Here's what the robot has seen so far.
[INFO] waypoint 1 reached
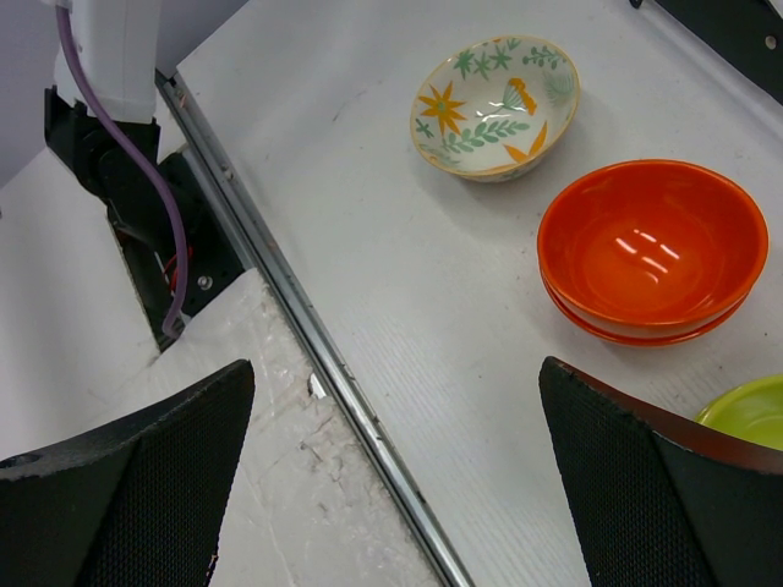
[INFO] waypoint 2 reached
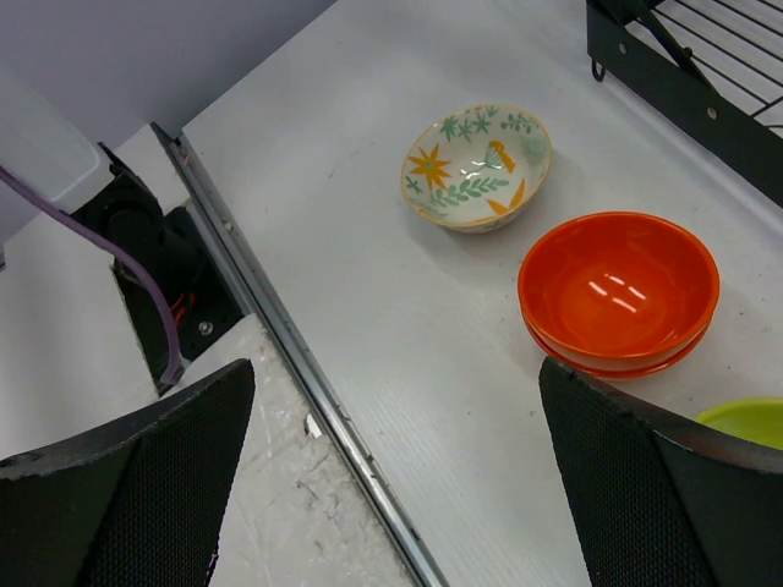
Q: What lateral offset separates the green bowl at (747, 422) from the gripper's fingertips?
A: right: 179 mm
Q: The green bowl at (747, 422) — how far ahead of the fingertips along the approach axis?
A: 27 mm
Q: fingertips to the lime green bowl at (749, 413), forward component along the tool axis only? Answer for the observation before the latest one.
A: 21 mm
